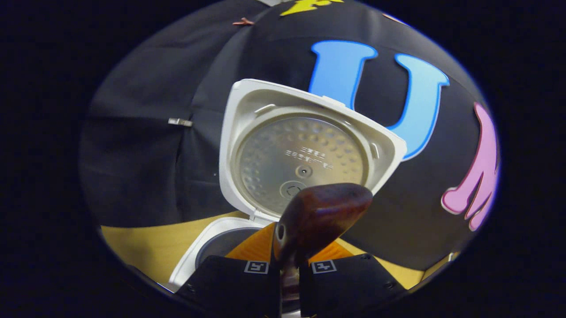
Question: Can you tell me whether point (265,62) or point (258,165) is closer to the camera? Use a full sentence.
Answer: Out of point (265,62) and point (258,165), closest to the camera is point (258,165).

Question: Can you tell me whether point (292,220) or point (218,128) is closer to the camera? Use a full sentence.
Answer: Out of point (292,220) and point (218,128), closest to the camera is point (292,220).

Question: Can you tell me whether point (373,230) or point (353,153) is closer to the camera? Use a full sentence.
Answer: Out of point (373,230) and point (353,153), closest to the camera is point (353,153).

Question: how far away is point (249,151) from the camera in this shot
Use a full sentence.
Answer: The photo places point (249,151) at a depth of 18.3 centimetres.

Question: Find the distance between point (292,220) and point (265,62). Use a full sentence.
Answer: The distance of point (292,220) from point (265,62) is about 36.9 centimetres.

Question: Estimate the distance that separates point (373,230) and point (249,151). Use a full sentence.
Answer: The estimated distance from point (249,151) to point (373,230) is 39.3 centimetres.

